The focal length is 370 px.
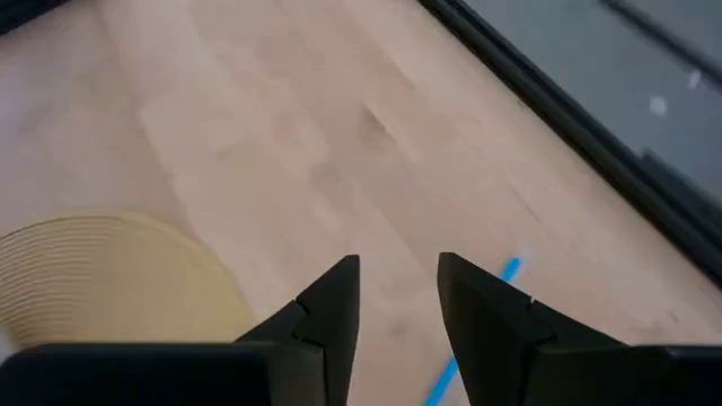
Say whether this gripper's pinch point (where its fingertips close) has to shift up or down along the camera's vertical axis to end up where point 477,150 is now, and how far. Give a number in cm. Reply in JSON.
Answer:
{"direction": "up", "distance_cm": 6.4}

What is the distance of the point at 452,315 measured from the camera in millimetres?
92

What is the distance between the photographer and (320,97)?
13.44 inches

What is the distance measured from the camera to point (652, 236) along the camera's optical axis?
0.260m

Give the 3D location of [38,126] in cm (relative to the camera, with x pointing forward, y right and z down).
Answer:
(36.9, -33.1, -8.0)

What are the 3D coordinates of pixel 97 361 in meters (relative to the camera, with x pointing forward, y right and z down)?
(0.035, -0.026, 0.015)

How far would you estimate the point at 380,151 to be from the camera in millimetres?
313

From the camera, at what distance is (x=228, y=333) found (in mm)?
272

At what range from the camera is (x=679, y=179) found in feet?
0.866

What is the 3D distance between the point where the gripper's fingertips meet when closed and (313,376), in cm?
6.2

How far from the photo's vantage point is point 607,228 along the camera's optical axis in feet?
0.874

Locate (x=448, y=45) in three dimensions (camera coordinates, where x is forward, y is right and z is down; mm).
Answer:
(344, 81, -151)

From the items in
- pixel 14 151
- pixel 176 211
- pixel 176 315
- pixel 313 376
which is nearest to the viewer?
pixel 313 376

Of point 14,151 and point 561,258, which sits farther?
point 14,151

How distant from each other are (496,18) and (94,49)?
43.1 centimetres

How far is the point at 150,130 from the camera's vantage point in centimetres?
35.1

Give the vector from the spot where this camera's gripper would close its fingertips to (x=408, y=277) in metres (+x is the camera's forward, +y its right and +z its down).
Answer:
(0.163, 0.024, 0.036)

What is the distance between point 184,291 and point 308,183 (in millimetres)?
131

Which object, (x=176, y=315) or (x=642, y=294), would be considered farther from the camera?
(x=176, y=315)

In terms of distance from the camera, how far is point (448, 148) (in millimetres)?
306

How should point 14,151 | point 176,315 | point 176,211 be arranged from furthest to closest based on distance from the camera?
point 14,151 > point 176,211 > point 176,315

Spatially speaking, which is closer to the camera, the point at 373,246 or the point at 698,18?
the point at 373,246

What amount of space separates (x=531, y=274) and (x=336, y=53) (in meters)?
0.266

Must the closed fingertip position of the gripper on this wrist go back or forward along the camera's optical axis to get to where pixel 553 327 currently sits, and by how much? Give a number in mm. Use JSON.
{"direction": "back", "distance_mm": 47}

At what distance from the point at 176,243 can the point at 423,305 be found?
0.681ft

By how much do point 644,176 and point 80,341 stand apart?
1.460ft

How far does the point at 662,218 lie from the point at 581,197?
0.175 feet
